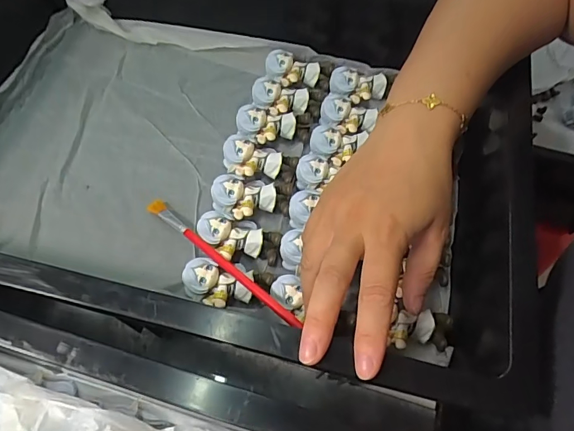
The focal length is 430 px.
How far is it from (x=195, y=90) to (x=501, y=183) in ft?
0.923

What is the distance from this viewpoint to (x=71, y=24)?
0.421 metres

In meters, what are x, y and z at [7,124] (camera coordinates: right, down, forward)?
(-0.244, -0.080, 0.377)

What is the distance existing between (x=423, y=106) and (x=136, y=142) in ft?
0.807

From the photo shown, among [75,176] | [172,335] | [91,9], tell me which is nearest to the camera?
[172,335]

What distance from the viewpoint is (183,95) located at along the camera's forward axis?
40.4 cm

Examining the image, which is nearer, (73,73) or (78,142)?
(78,142)

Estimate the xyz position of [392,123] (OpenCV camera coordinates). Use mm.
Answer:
(64, -56, 263)

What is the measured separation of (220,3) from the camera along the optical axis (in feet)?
1.415

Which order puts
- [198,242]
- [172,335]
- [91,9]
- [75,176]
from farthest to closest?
[91,9], [75,176], [198,242], [172,335]

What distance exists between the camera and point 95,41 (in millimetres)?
420

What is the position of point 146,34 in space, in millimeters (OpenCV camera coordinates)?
(-137, -178, 422)

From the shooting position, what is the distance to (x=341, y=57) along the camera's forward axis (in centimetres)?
40.3

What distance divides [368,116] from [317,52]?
0.082 meters

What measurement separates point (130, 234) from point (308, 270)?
0.157 m

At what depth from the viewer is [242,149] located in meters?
0.350

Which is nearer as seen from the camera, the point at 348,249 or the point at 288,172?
the point at 348,249

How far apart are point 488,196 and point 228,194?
0.208 m

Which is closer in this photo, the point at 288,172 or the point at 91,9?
the point at 288,172

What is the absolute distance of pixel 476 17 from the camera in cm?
27.2

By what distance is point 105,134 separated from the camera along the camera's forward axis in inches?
14.89

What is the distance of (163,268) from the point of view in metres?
0.323

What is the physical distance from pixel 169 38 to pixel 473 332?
37.3cm
